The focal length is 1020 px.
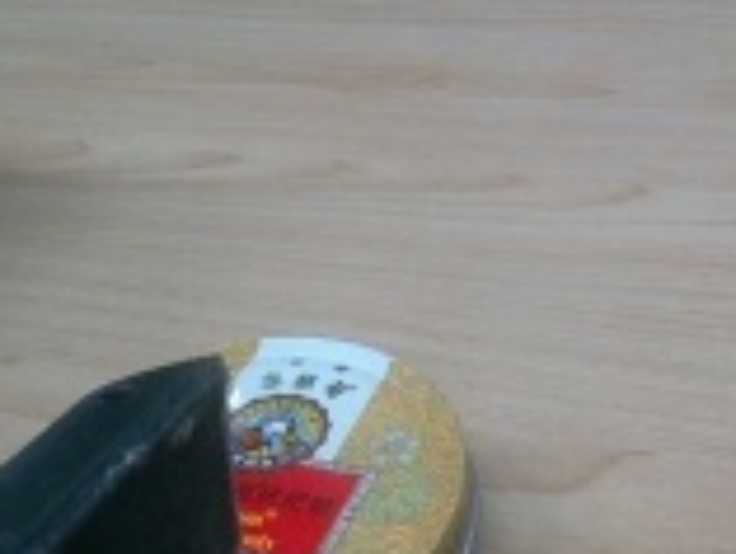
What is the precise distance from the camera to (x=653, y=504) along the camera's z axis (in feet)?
0.552

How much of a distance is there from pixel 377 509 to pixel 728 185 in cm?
15.5

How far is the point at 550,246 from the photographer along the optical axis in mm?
242

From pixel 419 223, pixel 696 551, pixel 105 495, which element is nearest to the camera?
pixel 105 495

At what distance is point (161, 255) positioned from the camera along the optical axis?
0.263 metres

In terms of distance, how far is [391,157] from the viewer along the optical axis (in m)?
0.293

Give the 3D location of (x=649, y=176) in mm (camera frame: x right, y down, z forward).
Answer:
(75, -27, 265)

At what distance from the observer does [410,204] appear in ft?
0.883

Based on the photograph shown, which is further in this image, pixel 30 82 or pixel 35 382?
pixel 30 82

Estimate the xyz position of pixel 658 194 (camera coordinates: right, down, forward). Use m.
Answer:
(0.074, -0.021, 0.255)

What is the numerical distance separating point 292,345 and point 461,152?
12.3 centimetres

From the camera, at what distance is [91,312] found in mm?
247

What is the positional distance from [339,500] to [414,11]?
27.7 cm

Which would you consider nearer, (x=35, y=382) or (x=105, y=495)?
(x=105, y=495)

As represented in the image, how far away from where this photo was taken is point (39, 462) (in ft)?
0.254

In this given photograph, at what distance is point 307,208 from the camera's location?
275mm

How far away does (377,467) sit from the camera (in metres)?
0.152

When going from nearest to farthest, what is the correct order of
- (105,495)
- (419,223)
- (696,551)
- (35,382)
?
1. (105,495)
2. (696,551)
3. (35,382)
4. (419,223)

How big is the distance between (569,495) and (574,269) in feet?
0.237

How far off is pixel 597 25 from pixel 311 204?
14.4 cm

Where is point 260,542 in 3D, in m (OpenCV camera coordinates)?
(-0.015, 0.037, 0.143)

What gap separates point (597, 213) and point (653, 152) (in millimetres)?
36
